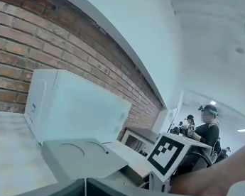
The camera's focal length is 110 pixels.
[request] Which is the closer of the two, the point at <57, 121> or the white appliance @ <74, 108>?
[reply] The point at <57, 121>.
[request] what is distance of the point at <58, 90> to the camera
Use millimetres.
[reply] 254 mm.
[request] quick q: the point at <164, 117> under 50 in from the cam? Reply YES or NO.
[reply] NO.
